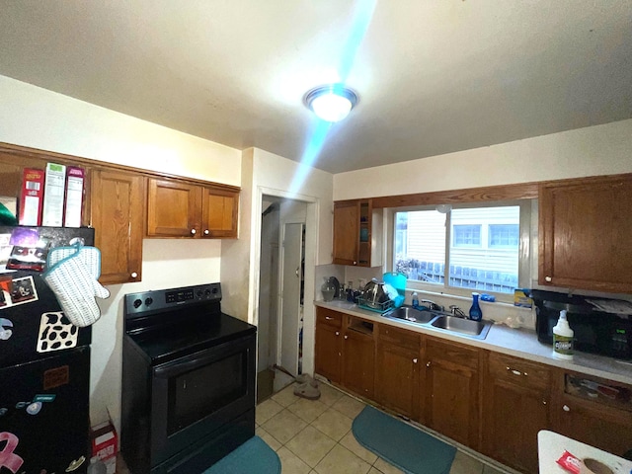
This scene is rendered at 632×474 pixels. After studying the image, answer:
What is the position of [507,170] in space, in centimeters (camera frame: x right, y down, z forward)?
(153, -53, 205)

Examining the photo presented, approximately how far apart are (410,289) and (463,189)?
1175 millimetres

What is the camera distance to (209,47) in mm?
1097

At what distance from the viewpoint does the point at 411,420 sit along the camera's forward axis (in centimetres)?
220

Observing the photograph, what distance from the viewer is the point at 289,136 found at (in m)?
2.02

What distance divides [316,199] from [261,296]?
4.75 ft

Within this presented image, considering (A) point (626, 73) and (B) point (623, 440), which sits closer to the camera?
(A) point (626, 73)

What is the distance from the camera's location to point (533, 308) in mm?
2107

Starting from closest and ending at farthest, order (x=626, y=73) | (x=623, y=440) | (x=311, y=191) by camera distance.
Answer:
1. (x=626, y=73)
2. (x=623, y=440)
3. (x=311, y=191)

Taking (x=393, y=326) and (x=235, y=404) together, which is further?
(x=393, y=326)

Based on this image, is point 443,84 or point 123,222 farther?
point 123,222

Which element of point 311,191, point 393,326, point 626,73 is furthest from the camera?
point 311,191

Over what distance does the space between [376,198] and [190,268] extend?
1.95 m

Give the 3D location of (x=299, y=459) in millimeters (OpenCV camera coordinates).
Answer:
(-118, 1609, 1857)

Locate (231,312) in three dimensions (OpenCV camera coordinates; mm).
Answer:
(-772, 691, 2352)

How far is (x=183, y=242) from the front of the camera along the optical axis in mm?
2201

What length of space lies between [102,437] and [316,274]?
206 centimetres

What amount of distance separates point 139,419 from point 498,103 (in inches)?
113

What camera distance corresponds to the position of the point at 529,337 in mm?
1949

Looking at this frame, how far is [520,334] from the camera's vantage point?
2.01 meters

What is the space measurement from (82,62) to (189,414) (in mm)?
2031

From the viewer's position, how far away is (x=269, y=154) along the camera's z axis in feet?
7.81

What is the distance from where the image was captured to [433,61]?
3.78 feet
